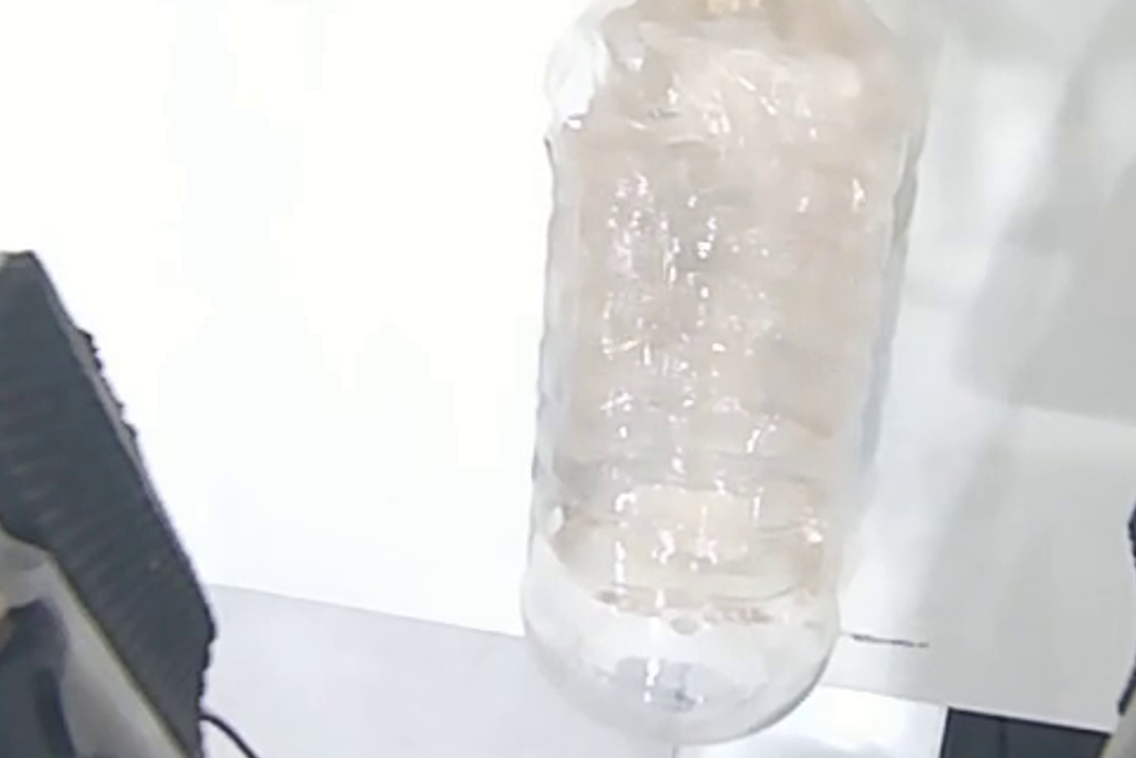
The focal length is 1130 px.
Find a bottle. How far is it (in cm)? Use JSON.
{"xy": [732, 118], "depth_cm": 18.7}
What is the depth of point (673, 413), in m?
0.210
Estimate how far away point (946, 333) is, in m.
0.250
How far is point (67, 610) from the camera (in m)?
0.089
